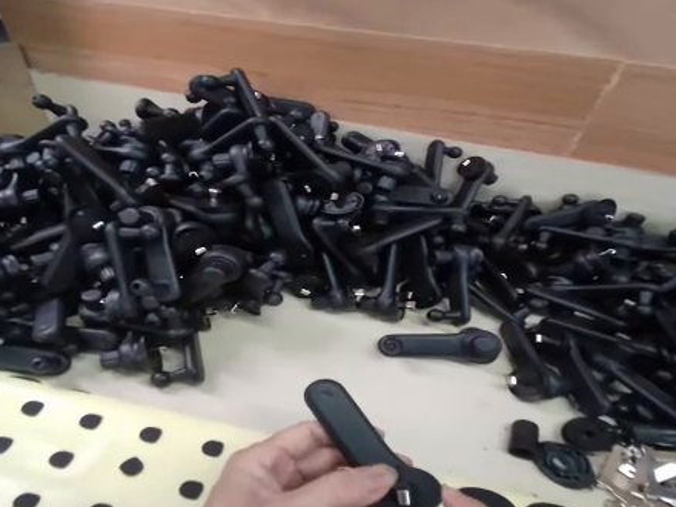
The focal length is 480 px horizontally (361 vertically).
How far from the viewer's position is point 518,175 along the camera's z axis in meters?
0.544

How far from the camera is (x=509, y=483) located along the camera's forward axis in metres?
0.302

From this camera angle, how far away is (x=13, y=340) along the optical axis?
34.0cm

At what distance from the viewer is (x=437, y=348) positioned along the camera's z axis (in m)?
0.380

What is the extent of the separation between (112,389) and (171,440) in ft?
0.262

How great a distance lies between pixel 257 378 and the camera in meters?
0.359

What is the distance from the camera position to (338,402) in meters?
0.254

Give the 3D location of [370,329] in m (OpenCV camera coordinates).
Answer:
(0.028, 0.091, 0.421)

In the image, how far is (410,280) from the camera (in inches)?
18.01

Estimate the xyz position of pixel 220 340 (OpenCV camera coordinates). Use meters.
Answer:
(-0.099, 0.099, 0.392)

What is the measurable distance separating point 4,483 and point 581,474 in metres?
0.358

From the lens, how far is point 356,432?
248 mm

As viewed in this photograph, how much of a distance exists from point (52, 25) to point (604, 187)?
0.681m

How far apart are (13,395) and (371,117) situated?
47.9 cm

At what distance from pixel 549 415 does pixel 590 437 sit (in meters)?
0.031

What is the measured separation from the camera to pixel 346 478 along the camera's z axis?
0.705ft

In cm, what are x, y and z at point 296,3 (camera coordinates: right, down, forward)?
(-4.2, -32.7, 49.9)

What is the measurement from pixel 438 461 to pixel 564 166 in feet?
1.340
